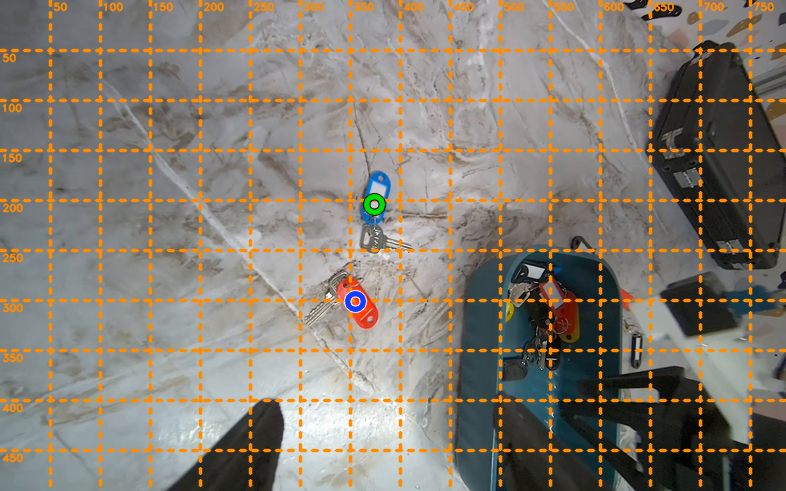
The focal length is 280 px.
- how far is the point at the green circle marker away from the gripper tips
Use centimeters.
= 18.1
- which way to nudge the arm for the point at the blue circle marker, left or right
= left
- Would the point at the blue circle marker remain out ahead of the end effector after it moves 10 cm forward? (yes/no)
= yes
